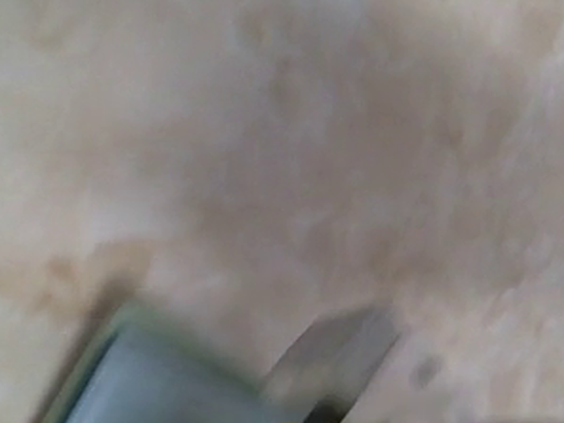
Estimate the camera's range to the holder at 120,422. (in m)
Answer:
0.250 metres
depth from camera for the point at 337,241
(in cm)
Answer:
33.1 centimetres
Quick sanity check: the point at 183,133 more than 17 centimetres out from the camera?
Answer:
yes
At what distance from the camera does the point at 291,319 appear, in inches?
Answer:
12.3 inches
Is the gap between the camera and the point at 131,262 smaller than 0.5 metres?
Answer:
yes
